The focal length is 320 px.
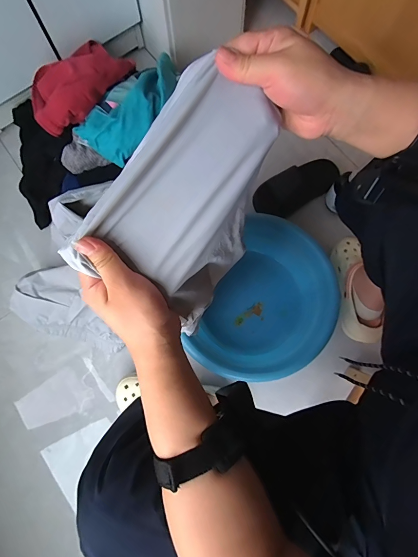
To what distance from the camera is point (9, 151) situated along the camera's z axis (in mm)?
1000

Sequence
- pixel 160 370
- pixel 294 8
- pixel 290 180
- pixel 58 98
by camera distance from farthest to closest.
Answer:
1. pixel 294 8
2. pixel 290 180
3. pixel 58 98
4. pixel 160 370

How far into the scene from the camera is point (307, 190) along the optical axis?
2.975 feet

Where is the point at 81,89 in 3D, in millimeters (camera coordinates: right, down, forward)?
(-296, -440, 742)

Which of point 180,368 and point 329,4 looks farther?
point 329,4

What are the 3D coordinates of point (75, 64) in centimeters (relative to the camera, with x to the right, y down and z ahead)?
(-31.1, -49.7, 74.2)

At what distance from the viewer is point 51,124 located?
2.501 ft

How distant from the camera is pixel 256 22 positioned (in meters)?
1.209

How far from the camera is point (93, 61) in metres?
0.765

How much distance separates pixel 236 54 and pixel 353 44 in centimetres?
96.7

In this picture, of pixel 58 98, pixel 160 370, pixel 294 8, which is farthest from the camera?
pixel 294 8

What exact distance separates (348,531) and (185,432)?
23.6 centimetres

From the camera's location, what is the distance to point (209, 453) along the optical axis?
26.3 centimetres

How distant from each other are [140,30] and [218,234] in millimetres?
1054

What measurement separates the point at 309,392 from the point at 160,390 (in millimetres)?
614

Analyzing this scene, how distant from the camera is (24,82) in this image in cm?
89.0

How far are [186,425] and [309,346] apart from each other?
1.730ft

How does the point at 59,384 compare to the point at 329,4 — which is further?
the point at 329,4

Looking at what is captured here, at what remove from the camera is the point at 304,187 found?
90.2cm

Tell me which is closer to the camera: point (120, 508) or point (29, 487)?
point (120, 508)

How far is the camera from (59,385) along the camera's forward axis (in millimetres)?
800

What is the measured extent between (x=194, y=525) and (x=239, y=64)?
368 mm

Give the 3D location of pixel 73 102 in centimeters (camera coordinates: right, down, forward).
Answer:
(-31.7, -41.0, 74.5)
